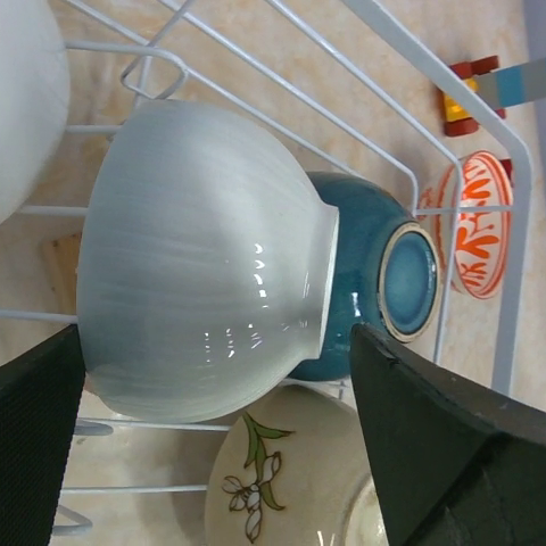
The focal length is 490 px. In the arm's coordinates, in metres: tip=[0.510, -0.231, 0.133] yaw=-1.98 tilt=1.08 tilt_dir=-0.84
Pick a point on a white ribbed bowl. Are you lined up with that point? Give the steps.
White ribbed bowl: pixel (206, 297)
Where the gripper would land, going straight down: (218, 336)
Offset right in the picture ≈ -0.018 m
Offset up in the picture ≈ 0.012 m
Picture right, in the arm's axes = (cos(yaw), sin(yaw)) = (cos(-1.98), sin(-1.98)) = (-0.398, -0.917)
Picture up, in the arm's axes = (-sin(yaw), cos(yaw)) = (0.917, -0.398)
Move = offset right · picture right + offset up · picture up = -0.018 · (-0.398, -0.917) + 0.012 · (0.917, -0.398) = (0.018, 0.012) m
Goal = tip + move = (0.510, -0.231) + (0.018, 0.012) = (0.528, -0.219) m
Length of the move = √(0.018² + 0.012²) = 0.022 m
Lined up (within 0.02 m)? 0.022 ≥ 0.02, so no
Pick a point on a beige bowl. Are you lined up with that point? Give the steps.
Beige bowl: pixel (296, 490)
Where the gripper would land, going straight down: (218, 336)
Offset right in the picture ≈ 0.076 m
Offset up in the picture ≈ -0.074 m
Picture right, in the arm's axes = (cos(yaw), sin(yaw)) = (cos(-1.98), sin(-1.98)) = (-0.398, -0.917)
Picture up, in the arm's axes = (-sin(yaw), cos(yaw)) = (0.917, -0.398)
Move = offset right · picture right + offset up · picture up = 0.076 · (-0.398, -0.917) + (-0.074) · (0.917, -0.398) = (-0.098, -0.040) m
Goal = tip + move = (0.510, -0.231) + (-0.098, -0.040) = (0.412, -0.271) m
Length of the move = √((-0.098)² + (-0.040)²) = 0.106 m
Lined up (within 0.02 m)? 0.106 ≥ 0.02, so no
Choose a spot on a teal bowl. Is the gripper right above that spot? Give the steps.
Teal bowl: pixel (389, 273)
Where the gripper would land, going straight down: (218, 336)
Offset right in the picture ≈ 0.116 m
Offset up in the picture ≈ 0.025 m
Picture right, in the arm's axes = (cos(yaw), sin(yaw)) = (cos(-1.98), sin(-1.98)) = (-0.398, -0.917)
Picture up, in the arm's axes = (-sin(yaw), cos(yaw)) = (0.917, -0.398)
Move = offset right · picture right + offset up · picture up = 0.116 · (-0.398, -0.917) + 0.025 · (0.917, -0.398) = (-0.023, -0.116) m
Goal = tip + move = (0.510, -0.231) + (-0.023, -0.116) = (0.487, -0.347) m
Length of the move = √((-0.023)² + (-0.116)²) = 0.118 m
Lined up (within 0.02 m)? 0.118 ≥ 0.02, so no
